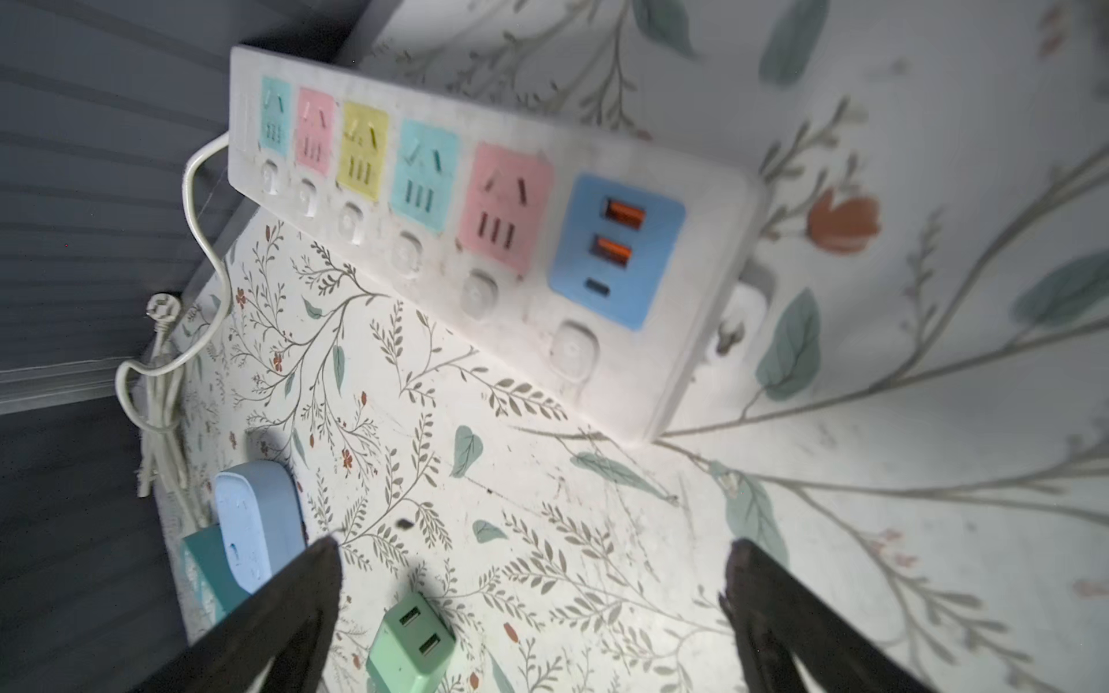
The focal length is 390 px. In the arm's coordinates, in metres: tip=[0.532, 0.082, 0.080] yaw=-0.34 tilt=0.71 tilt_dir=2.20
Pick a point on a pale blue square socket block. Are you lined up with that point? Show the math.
Pale blue square socket block: pixel (421, 174)
Where the gripper would land if lowered vertically: (630, 465)
Offset right in the picture ≈ -0.075 m
Offset up in the picture ≈ 0.105 m
Picture right, in the arm's axes = (cos(yaw), sin(yaw)) = (cos(-0.34), sin(-0.34)) = (0.943, -0.333)
Picture up, in the arm's axes = (-sin(yaw), cos(yaw)) = (0.333, 0.943)
Move = offset right × picture right + offset up × picture up = -0.075 × (0.943, -0.333) + 0.105 × (0.333, 0.943) = (-0.036, 0.124) m
Goal = tip + move = (0.532, 0.082) + (-0.036, 0.124) = (0.496, 0.206) m
Distance to move = √((-0.036)² + 0.124²) = 0.129 m
Lined up (within 0.02 m)? 0.129 ≥ 0.02, so no
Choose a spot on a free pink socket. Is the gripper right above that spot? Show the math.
Free pink socket: pixel (510, 177)
Where the gripper would land if lowered vertically: (630, 465)
Offset right in the picture ≈ -0.032 m
Offset up in the picture ≈ 0.098 m
Picture right, in the arm's axes = (cos(yaw), sin(yaw)) = (cos(-0.34), sin(-0.34)) = (0.943, -0.333)
Picture up, in the arm's axes = (-sin(yaw), cos(yaw)) = (0.333, 0.943)
Move = offset right × picture right + offset up × picture up = -0.032 × (0.943, -0.333) + 0.098 × (0.333, 0.943) = (0.002, 0.103) m
Goal = tip + move = (0.532, 0.082) + (0.002, 0.103) = (0.534, 0.185) m
Distance to move = √(0.002² + 0.103²) = 0.103 m
Lined up (within 0.02 m)? 0.103 ≥ 0.02, so no
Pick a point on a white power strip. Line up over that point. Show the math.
White power strip: pixel (572, 241)
Where the gripper would land if lowered vertically: (630, 465)
Offset right in the picture ≈ -0.010 m
Offset up in the picture ≈ 0.076 m
Picture right, in the arm's axes = (cos(yaw), sin(yaw)) = (cos(-0.34), sin(-0.34)) = (0.943, -0.333)
Picture up, in the arm's axes = (-sin(yaw), cos(yaw)) = (0.333, 0.943)
Move = offset right × picture right + offset up × picture up = -0.010 × (0.943, -0.333) + 0.076 × (0.333, 0.943) = (0.016, 0.075) m
Goal = tip + move = (0.532, 0.082) + (0.016, 0.075) = (0.548, 0.157) m
Distance to move = √(0.016² + 0.075²) = 0.077 m
Lined up before the move (within 0.02 m)? 0.077 ≥ 0.02, so no
